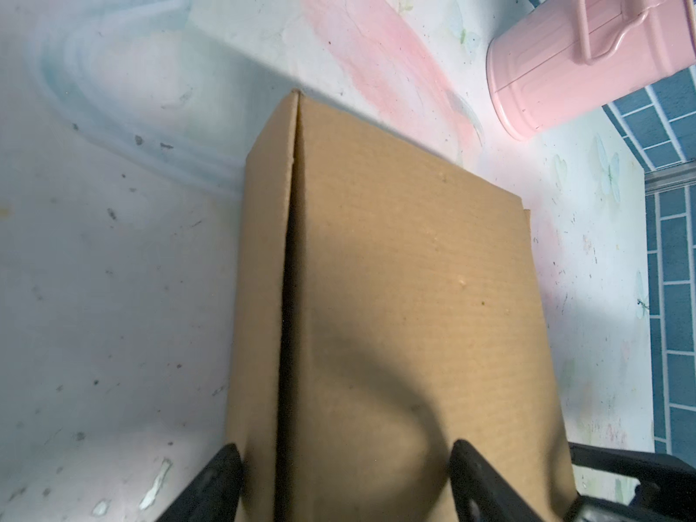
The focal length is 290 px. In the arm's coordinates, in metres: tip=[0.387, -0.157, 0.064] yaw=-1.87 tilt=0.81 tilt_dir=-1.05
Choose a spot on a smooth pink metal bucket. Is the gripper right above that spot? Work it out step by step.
Smooth pink metal bucket: at (577, 55)
Going straight down, the gripper lands at: (341, 455)
Offset right in the picture ≈ 0.199 m
Offset up in the picture ≈ 0.217 m
Picture right, in the arm's axes = (cos(yaw), sin(yaw)) = (cos(-1.87), sin(-1.87)) = (-0.295, -0.956)
Picture up, in the arm's axes = (-sin(yaw), cos(yaw)) = (0.956, -0.295)
Move = offset right × picture right + offset up × picture up = 0.199 × (-0.295, -0.956) + 0.217 × (0.956, -0.295) = (0.149, -0.254) m
New position = tip + move = (0.387, -0.157) + (0.149, -0.254) = (0.536, -0.411) m
Length of the move = √(0.149² + (-0.254)²) = 0.294 m
Lined up (within 0.02 m)? 0.294 ≥ 0.02, so no
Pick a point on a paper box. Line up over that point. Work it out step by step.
Paper box: at (391, 349)
Going straight down, the gripper lands at: (341, 455)
Offset right in the picture ≈ 0.014 m
Offset up in the picture ≈ 0.032 m
Picture right, in the arm's axes = (cos(yaw), sin(yaw)) = (cos(-1.87), sin(-1.87)) = (-0.295, -0.956)
Picture up, in the arm's axes = (-sin(yaw), cos(yaw)) = (0.956, -0.295)
Move = offset right × picture right + offset up × picture up = 0.014 × (-0.295, -0.956) + 0.032 × (0.956, -0.295) = (0.026, -0.023) m
New position = tip + move = (0.387, -0.157) + (0.026, -0.023) = (0.413, -0.180) m
Length of the move = √(0.026² + (-0.023)²) = 0.035 m
Lined up already (within 0.02 m)? 0.035 ≥ 0.02, so no
